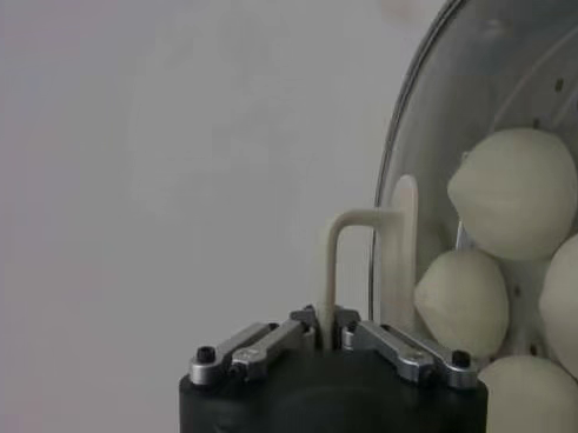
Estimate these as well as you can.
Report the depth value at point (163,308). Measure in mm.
460
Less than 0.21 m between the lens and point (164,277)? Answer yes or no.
No.
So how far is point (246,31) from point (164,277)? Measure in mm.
320
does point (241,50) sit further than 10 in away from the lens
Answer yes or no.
Yes.
